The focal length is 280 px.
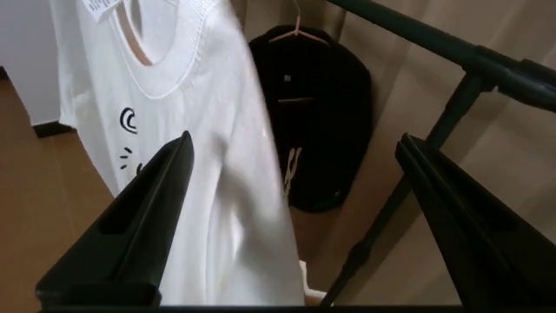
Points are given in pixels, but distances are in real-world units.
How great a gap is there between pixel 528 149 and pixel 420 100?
204mm

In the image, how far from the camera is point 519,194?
19.65 inches

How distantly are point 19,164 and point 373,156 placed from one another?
188.7cm

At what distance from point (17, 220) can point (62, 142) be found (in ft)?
1.905

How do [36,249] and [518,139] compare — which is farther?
[36,249]

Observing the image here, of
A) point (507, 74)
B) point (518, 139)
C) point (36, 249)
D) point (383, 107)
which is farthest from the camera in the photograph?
point (36, 249)

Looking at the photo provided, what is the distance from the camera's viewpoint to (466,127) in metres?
0.542

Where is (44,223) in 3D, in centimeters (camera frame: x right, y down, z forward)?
(-110.9, 32.3, 132.2)

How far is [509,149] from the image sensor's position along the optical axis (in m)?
0.493

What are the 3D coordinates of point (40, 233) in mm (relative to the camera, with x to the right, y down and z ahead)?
(-1098, 358, 1284)

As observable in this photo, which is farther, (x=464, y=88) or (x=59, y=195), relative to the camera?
(x=59, y=195)

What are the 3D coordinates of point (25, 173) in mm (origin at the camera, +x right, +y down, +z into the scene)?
(-1376, 91, 1513)

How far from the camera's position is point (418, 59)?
0.555 m

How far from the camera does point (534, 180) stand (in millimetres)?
475

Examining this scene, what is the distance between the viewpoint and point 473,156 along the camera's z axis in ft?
1.797

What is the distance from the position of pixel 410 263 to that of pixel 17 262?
154.6 cm

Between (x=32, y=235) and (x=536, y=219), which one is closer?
(x=536, y=219)

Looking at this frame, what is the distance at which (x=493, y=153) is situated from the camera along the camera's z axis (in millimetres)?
517

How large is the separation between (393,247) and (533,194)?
403mm

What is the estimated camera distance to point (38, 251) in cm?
122.0

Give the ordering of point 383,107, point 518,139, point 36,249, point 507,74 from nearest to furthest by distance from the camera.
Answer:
point 507,74
point 518,139
point 383,107
point 36,249

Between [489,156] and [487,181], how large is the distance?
0.168 feet

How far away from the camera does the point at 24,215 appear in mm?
1336
